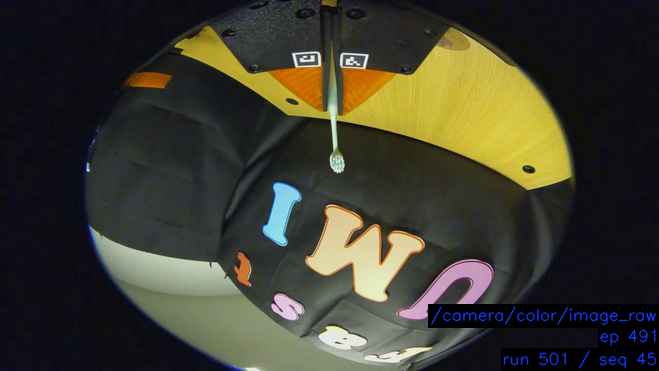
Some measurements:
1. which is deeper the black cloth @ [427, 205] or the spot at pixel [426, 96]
The black cloth @ [427, 205] is further.
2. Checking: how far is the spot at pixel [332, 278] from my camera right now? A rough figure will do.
Somewhere near 0.49 metres.
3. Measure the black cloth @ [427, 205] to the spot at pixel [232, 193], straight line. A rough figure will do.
approx 0.91 metres
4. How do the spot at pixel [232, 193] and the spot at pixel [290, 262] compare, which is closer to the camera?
The spot at pixel [290, 262] is closer.
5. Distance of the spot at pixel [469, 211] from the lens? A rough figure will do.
The camera is 0.35 metres from the spot at pixel [469, 211].
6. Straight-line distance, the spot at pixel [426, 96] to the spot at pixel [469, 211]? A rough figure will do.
About 0.38 metres.
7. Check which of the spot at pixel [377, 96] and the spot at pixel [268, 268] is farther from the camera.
Probably the spot at pixel [268, 268].
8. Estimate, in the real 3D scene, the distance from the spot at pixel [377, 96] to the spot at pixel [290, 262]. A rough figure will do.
0.70 metres
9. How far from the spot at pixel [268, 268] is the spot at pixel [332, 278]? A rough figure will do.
Estimated: 0.32 metres.
